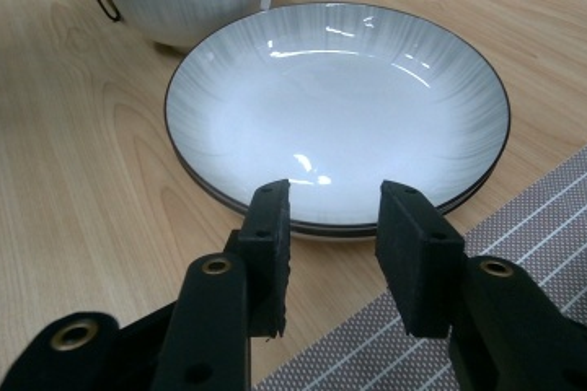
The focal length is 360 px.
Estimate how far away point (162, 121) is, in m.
0.233
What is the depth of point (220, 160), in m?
0.189
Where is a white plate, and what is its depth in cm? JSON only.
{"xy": [335, 96], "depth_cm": 22.7}
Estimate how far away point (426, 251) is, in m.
0.073
